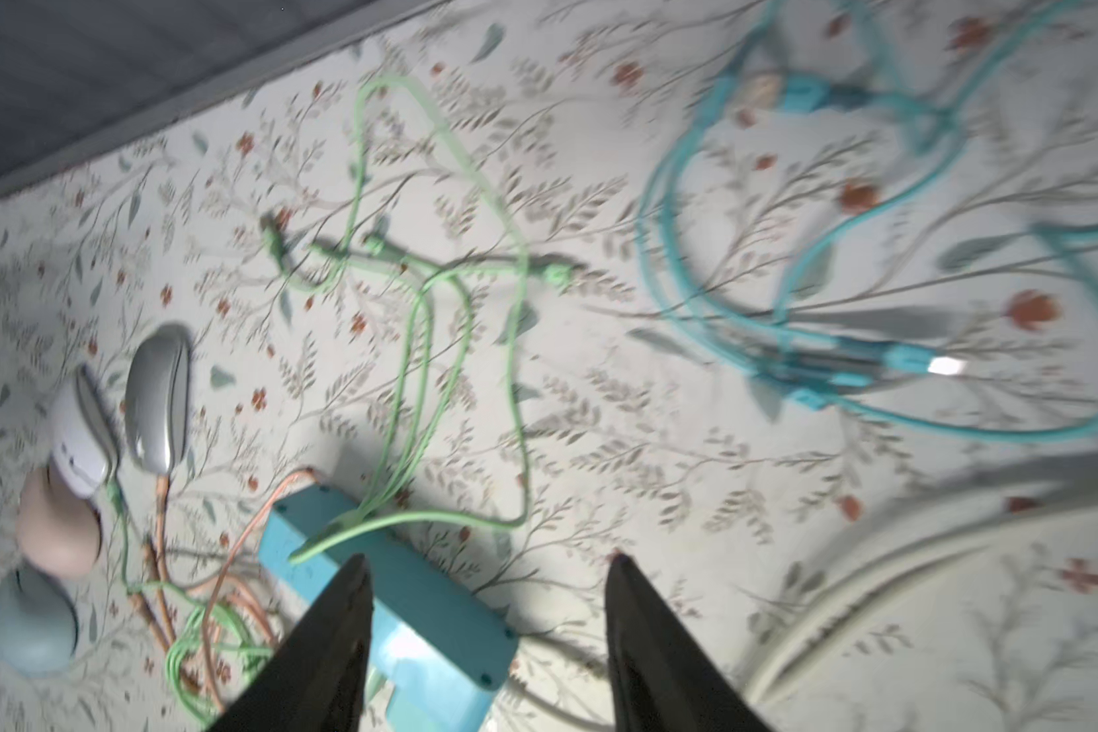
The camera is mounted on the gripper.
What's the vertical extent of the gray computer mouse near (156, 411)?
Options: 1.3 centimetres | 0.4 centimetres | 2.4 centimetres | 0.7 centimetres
2.4 centimetres
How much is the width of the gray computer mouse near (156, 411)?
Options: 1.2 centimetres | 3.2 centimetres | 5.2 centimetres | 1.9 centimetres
5.2 centimetres
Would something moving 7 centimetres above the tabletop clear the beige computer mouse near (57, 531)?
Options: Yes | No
Yes
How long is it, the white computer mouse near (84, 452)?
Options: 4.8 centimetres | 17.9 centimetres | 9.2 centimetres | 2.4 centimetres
9.2 centimetres
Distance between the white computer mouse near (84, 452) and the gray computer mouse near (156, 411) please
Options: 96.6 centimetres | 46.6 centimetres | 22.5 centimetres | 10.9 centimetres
10.9 centimetres
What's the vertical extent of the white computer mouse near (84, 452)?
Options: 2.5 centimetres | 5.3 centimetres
2.5 centimetres
